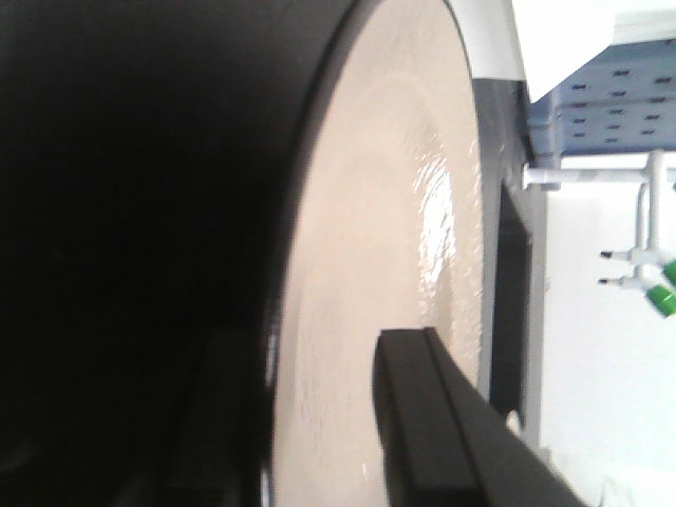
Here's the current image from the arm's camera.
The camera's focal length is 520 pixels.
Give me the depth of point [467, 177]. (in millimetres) Roughly 249 millimetres from the viewpoint.
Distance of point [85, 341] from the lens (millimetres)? Roughly 103 millimetres from the viewpoint.
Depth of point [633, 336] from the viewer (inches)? Point [633, 336] sits about 40.9 inches away.
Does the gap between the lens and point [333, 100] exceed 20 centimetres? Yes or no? no
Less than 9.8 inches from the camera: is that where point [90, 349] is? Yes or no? yes
